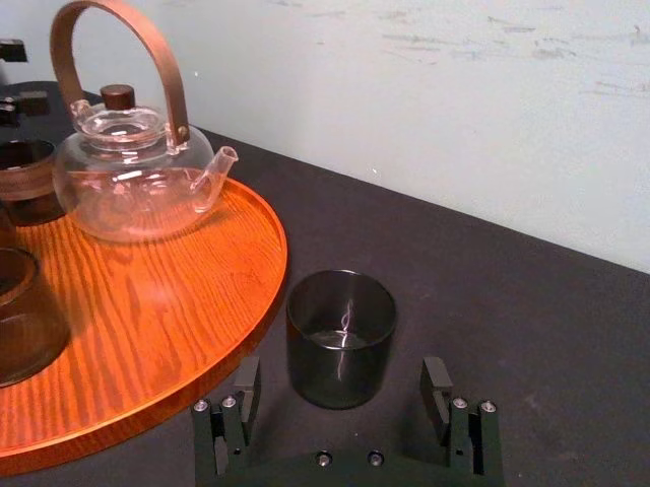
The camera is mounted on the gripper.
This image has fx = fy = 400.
- measured depth of the spot at pixel (x=457, y=393): 26.3 cm
- the spot at pixel (x=81, y=134) z-depth: 34.0 cm
- camera depth of the spot at pixel (x=314, y=14): 43.4 cm
